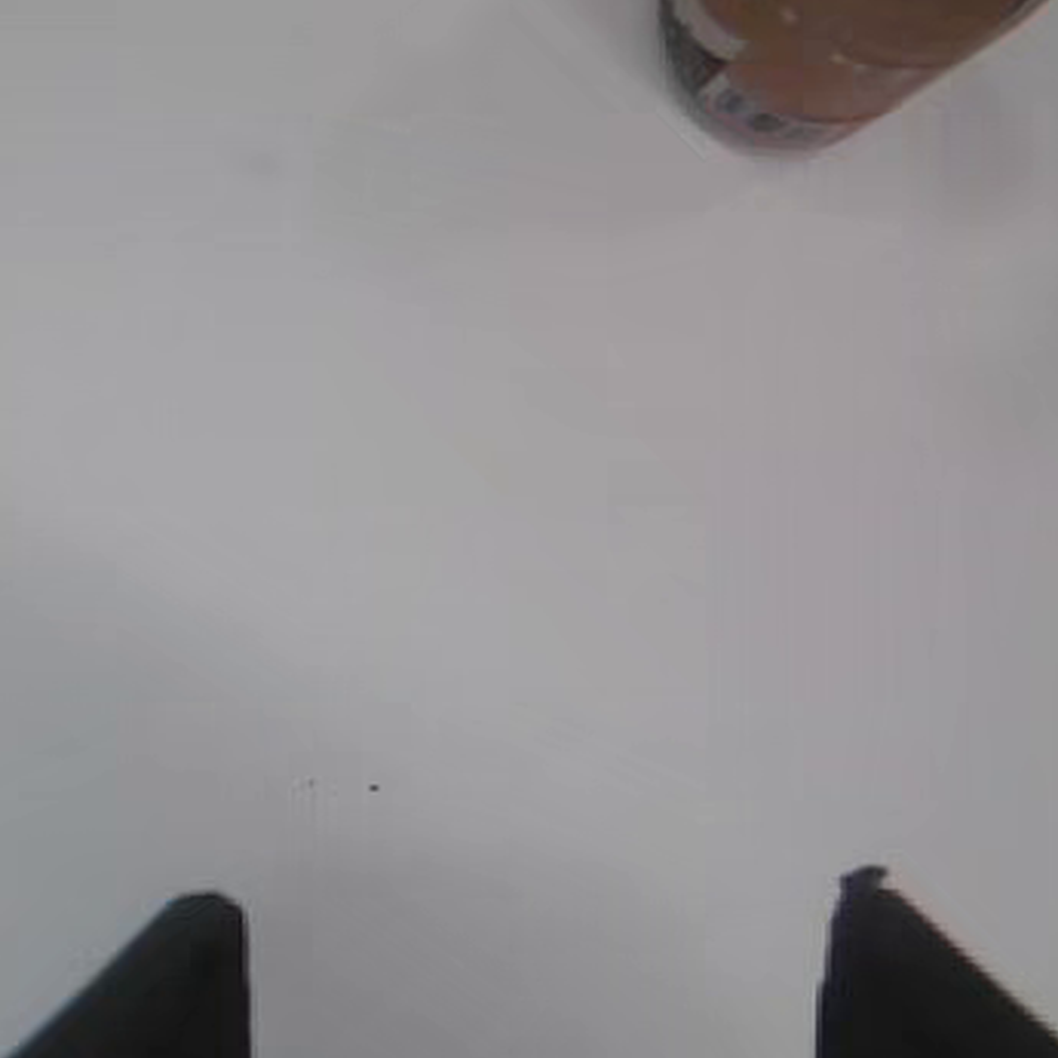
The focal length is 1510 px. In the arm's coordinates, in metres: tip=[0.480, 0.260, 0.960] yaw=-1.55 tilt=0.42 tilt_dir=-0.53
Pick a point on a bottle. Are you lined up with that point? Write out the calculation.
Bottle: pixel (854, 29)
Where the gripper would land: (308, 738)
Error right in the image ≈ 0.087 m
Error up in the image ≈ 0.130 m
Image right, in the arm's axes = (cos(yaw), sin(yaw)) = (cos(-1.55), sin(-1.55)) = (0.021, -1.000)
Image up, in the arm's axes = (-sin(yaw), cos(yaw)) = (1.000, 0.021)
Move = error right * image right + error up * image up = 0.087 * (0.021, -1.000) + 0.130 * (1.000, 0.021) = (0.132, -0.084) m
New position = tip + move = (0.480, 0.260) + (0.132, -0.084) = (0.612, 0.176) m
Distance to move = sqrt(0.132^2 + (-0.084)^2) = 0.156 m
Lined up (within 0.02 m)? 0.156 >= 0.02, so no
